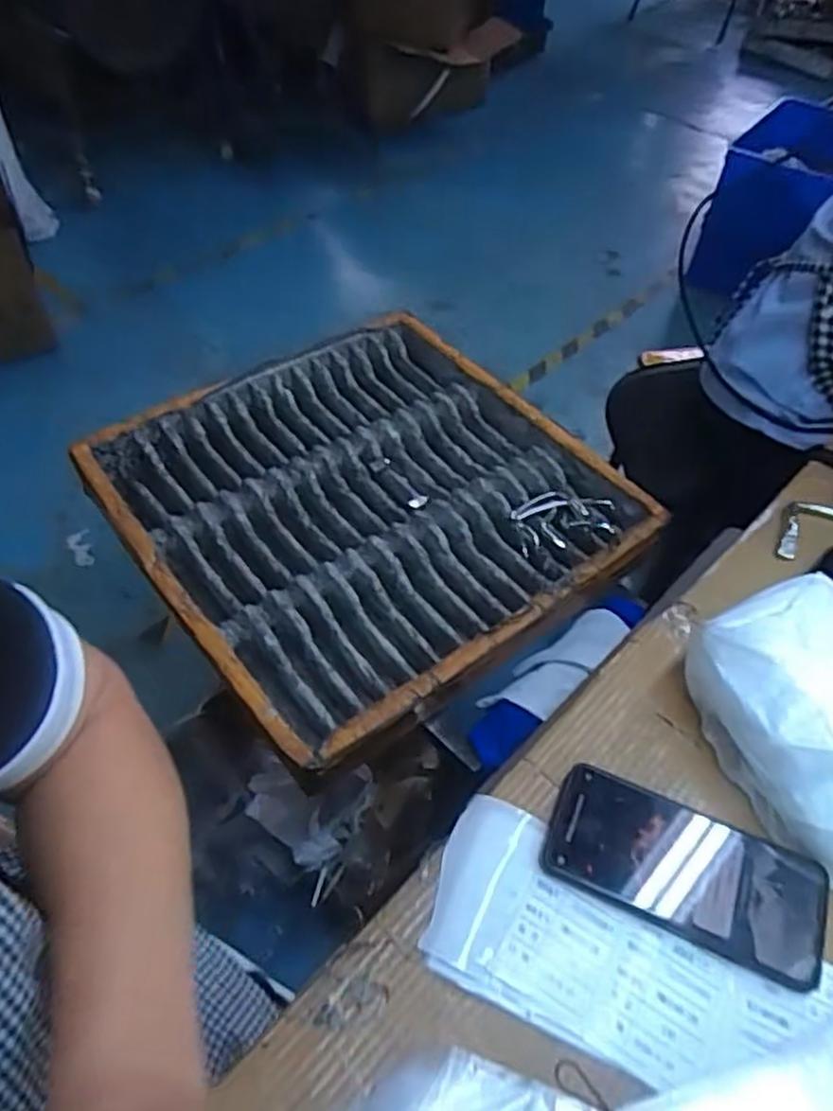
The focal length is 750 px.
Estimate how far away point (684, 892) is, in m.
0.460
